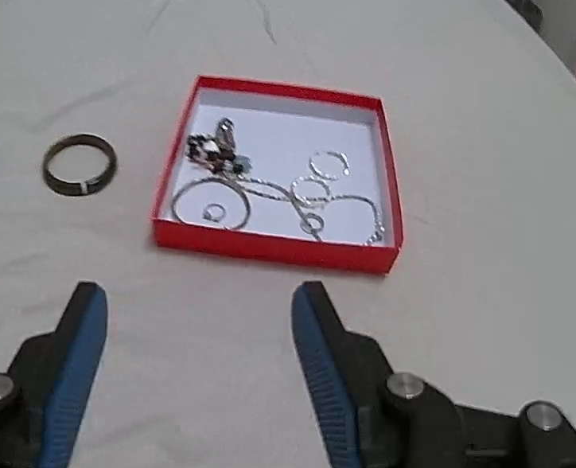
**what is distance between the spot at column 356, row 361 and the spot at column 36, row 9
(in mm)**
737 millimetres

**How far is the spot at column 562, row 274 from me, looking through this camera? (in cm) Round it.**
46 centimetres

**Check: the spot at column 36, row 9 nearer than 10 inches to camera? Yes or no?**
No

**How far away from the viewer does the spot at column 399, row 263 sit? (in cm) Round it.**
44 centimetres

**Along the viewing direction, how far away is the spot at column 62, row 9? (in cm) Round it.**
62 centimetres

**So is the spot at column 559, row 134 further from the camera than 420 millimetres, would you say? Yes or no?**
Yes

